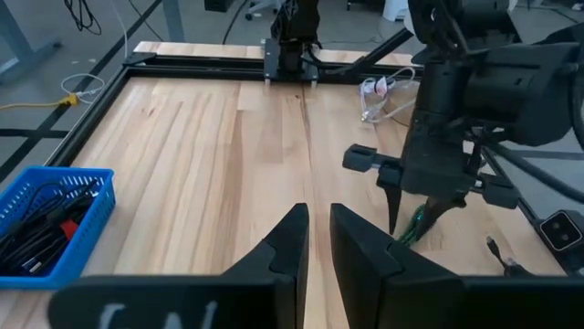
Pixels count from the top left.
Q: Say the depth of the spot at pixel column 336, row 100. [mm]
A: 653 mm
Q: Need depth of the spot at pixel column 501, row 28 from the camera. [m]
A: 0.274 m
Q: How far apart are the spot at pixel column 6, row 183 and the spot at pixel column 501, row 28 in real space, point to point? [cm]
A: 201.3 cm
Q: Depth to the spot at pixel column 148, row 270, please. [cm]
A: 36.0 cm
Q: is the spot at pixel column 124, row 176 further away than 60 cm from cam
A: No
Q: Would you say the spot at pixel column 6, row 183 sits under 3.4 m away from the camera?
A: Yes
